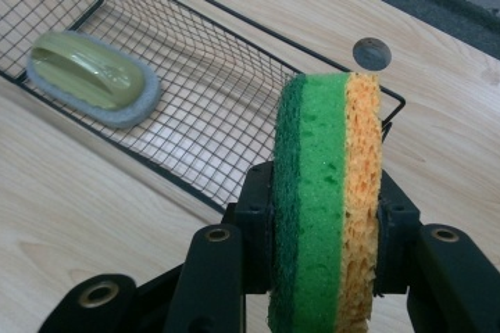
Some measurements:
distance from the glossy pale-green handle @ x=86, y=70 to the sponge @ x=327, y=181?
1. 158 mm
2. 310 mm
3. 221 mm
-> 2
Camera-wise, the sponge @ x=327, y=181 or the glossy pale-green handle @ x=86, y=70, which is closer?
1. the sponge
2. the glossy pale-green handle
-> 1
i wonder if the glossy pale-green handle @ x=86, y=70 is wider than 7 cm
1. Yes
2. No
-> 2
